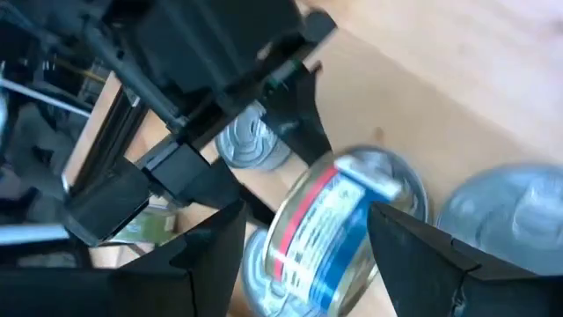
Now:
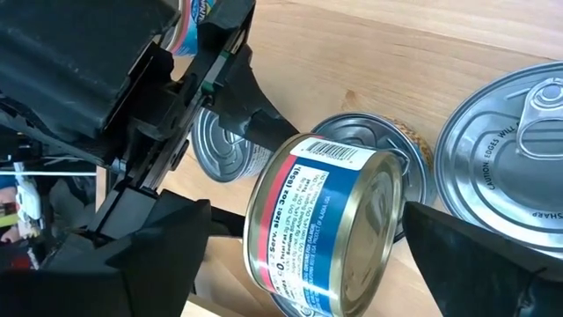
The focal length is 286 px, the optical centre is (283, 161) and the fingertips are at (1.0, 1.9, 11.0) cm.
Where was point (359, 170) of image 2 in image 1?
[389, 196]
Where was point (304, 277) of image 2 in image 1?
[317, 275]
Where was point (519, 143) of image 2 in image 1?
[510, 221]
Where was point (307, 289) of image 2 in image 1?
[315, 285]
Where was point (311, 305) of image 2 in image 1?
[312, 298]
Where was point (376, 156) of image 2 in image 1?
[404, 190]
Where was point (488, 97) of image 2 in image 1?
[498, 178]
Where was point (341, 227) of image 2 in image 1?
[361, 247]
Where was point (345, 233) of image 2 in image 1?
[360, 254]
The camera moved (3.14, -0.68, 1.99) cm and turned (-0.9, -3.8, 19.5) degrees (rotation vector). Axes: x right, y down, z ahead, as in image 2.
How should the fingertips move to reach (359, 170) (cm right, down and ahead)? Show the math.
Same point in image 1: (389, 196)
Lens distortion: small
Without the rotation = (389, 196) rotated by (0.9, 3.8, -19.5) degrees = (416, 151)
Disparity in x = 416 - 359 = 57 px
Pixels from centre = 416 - 283 = 133 px
Depth = (focal length * move right - pixels from centre * move ahead) / disparity = (286 * 3.14 - 133 * 1.99) / 57 = (898.04 - 264.67) / 57 = 633.37 / 57 = 11.1 cm
Right of the camera = (x - centre x) * depth / focal length = (359 - 283) * 11.1 / 286 = 2.9 cm
Down from the camera = (y - centre y) * depth / focal length = (170 - 161) * 11.1 / 286 = 0.3 cm
Offset = (right, down, depth) - fingertips = (2.9, 0.3, 11.1) - (1.0, 1.9, 11.0) = (1.9, -1.6, 0.1) cm
Would closing now pinch that exact spot? maybe
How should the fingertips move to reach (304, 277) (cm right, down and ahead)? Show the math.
Same point in image 1: (317, 275)
Lens distortion: small
Without the rotation = (317, 275) rotated by (0.9, 3.8, -19.5) degrees = (372, 250)
Disparity in x = 372 - 304 = 68 px
Pixels from centre = 372 - 283 = 89 px
Depth = (focal length * move right - pixels from centre * move ahead) / disparity = (286 * 3.14 - 89 * 1.99) / 68 = (898.04 - 177.11) / 68 = 720.93 / 68 = 10.6 cm
Right of the camera = (x - centre x) * depth / focal length = (304 - 283) * 10.6 / 286 = 0.8 cm
Down from the camera = (y - centre y) * depth / focal length = (277 - 161) * 10.6 / 286 = 4.3 cm
Offset = (right, down, depth) - fingertips = (0.8, 4.3, 10.6) - (1.0, 1.9, 11.0) = (-0.2, 2.4, -0.4) cm
Would closing now pinch that exact spot? no
